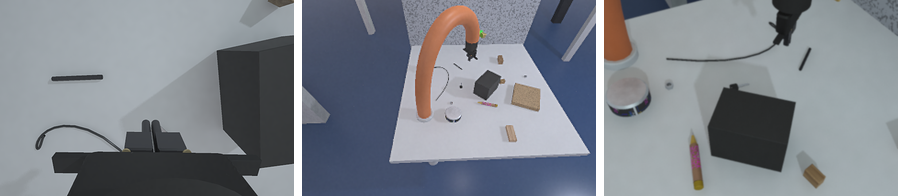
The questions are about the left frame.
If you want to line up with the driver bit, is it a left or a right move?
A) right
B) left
B)
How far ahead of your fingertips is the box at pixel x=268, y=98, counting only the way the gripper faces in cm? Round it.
3 cm
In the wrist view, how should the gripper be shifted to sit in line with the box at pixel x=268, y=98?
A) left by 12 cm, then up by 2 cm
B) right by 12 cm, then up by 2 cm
B)
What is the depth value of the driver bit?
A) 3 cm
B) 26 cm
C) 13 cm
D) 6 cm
B)
